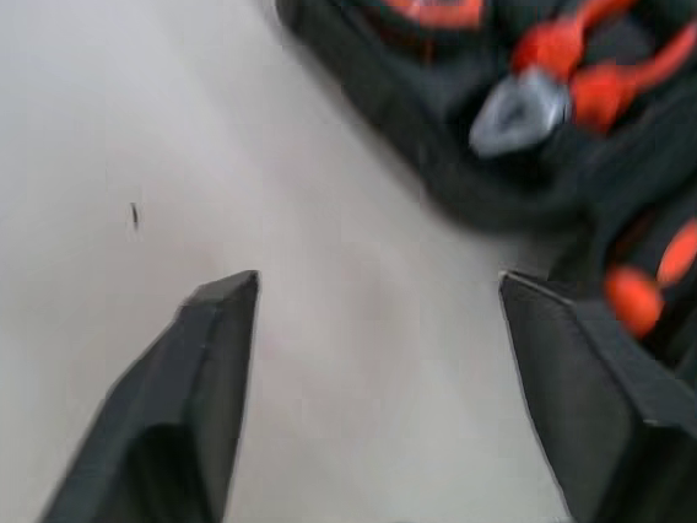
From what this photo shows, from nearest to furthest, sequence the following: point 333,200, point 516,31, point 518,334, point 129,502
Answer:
point 129,502 → point 518,334 → point 333,200 → point 516,31

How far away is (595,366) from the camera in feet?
0.222

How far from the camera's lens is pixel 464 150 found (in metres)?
0.143

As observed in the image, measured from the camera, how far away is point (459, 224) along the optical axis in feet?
0.522

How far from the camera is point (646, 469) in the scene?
0.066 m

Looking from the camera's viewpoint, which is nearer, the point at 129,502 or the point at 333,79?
the point at 129,502

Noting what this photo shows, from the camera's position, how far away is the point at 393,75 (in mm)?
148

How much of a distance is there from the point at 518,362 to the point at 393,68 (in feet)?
0.320

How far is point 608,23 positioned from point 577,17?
0.020m

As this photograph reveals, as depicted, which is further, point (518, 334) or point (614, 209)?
point (614, 209)

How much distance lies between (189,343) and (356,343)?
0.069 metres

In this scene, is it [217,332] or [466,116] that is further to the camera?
[466,116]

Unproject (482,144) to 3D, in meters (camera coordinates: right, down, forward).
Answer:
(0.040, -0.035, 0.143)

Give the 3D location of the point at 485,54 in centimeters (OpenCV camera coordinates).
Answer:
(4.6, -7.0, 16.4)

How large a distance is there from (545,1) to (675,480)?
0.175 meters

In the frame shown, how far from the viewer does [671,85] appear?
184 mm

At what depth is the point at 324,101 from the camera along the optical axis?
0.162 meters

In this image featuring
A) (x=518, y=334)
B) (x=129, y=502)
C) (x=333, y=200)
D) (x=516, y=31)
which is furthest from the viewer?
(x=516, y=31)

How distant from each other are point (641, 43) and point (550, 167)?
82mm

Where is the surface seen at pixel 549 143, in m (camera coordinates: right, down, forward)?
(0.064, -0.038, 0.154)

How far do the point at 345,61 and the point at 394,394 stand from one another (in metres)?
0.106

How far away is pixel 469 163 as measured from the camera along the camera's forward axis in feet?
0.461

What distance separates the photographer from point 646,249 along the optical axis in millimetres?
154
